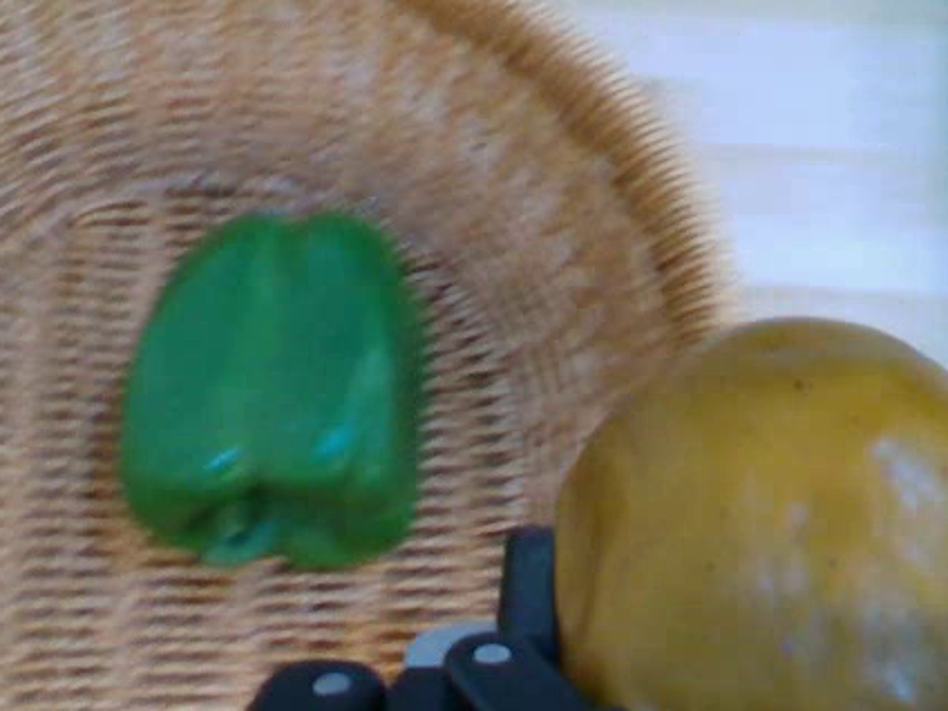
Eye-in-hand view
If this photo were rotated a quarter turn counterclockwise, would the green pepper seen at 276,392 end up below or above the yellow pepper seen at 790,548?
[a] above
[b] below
b

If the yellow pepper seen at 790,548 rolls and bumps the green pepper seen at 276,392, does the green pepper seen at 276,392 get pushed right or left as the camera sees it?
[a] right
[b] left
b

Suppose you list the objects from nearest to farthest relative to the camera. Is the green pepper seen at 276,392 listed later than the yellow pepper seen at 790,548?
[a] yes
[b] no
a

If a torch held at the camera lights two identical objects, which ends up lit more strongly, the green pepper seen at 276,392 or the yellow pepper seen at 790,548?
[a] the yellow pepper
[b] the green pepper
a

